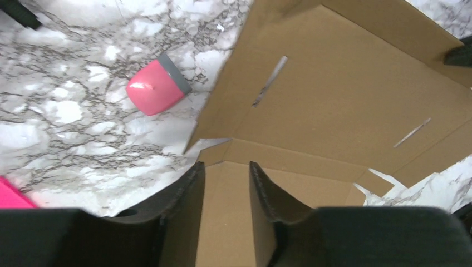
State the position of the pink eraser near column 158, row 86 relative to the fingertips of the gripper as x, y, z values in millimetres, with the camera axes being x right, y up, z backward.
(-67, 65, -75)
